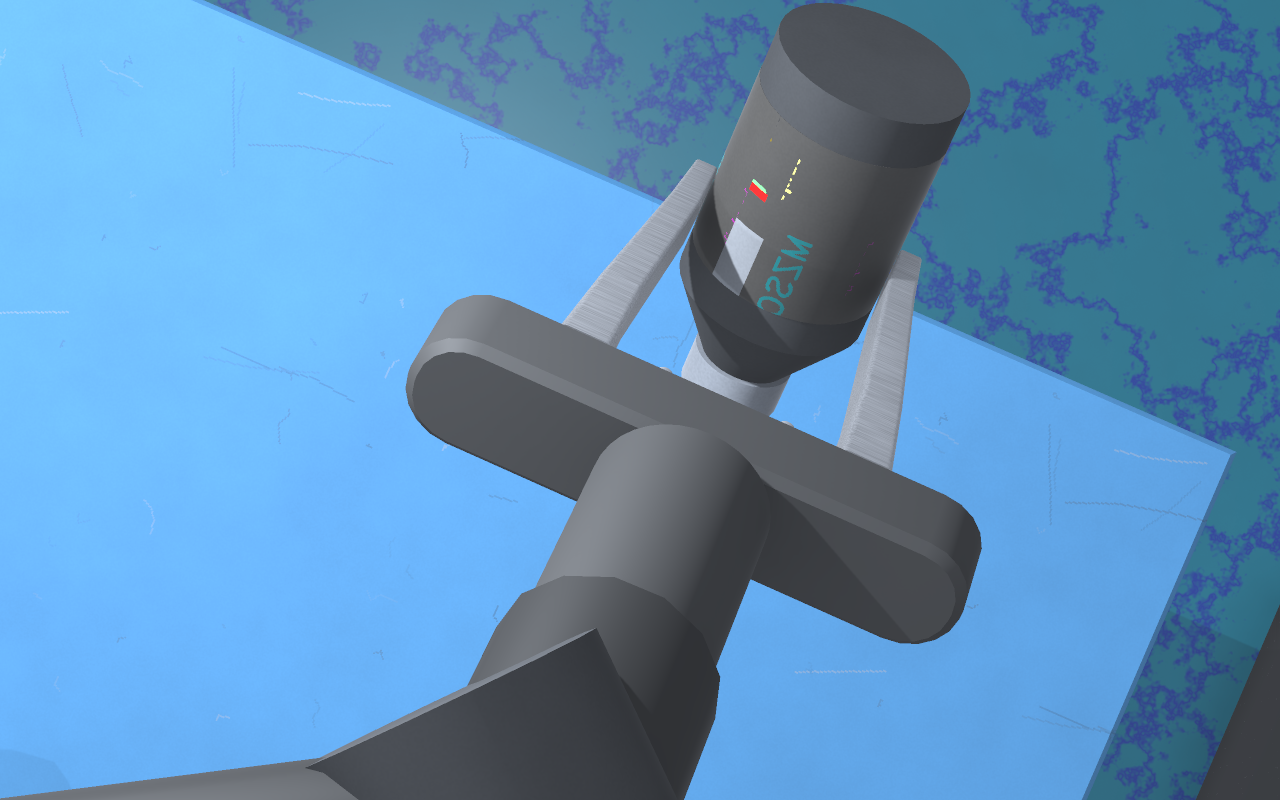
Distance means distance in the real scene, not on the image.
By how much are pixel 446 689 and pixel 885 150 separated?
1.281 feet

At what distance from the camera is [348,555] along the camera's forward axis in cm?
122.8

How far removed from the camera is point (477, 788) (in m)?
0.68

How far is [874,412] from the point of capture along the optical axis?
0.88m

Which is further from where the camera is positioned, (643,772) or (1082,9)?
(1082,9)

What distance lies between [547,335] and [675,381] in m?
0.03

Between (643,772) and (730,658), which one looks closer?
(643,772)

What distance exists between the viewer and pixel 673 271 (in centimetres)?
123.2

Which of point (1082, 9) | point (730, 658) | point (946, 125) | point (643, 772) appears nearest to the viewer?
point (643, 772)

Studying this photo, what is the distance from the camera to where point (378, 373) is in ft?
4.04

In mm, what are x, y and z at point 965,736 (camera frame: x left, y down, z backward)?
(-119, 123, -1225)

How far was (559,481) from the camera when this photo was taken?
844mm

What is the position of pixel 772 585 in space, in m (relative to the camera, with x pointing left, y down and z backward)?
(-0.033, 0.047, -0.844)

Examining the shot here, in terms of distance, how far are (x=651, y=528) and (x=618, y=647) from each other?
2.00 inches

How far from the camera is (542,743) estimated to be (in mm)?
687

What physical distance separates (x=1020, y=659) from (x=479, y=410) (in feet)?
1.44

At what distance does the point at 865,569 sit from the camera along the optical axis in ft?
2.74

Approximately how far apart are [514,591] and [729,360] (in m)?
0.29

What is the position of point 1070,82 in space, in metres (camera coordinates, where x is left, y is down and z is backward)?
(-0.254, -0.188, -1.973)

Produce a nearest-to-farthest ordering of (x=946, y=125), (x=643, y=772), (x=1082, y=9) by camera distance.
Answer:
(x=643, y=772) → (x=946, y=125) → (x=1082, y=9)

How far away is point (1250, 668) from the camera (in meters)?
1.96

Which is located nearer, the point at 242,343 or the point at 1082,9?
the point at 242,343

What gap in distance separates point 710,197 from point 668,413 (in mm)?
127
